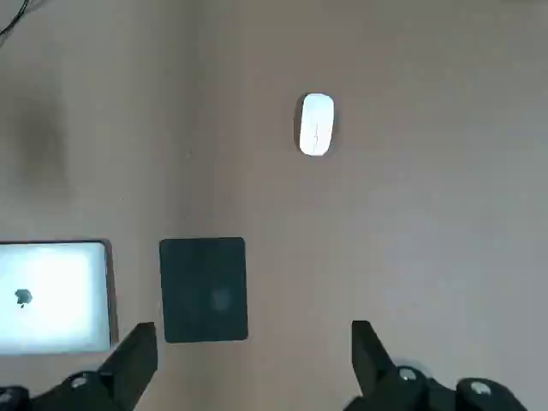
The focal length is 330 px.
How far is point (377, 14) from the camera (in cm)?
60.2
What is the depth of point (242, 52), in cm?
60.0
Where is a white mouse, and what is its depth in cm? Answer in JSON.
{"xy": [318, 106], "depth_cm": 60.1}
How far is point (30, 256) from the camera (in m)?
0.616
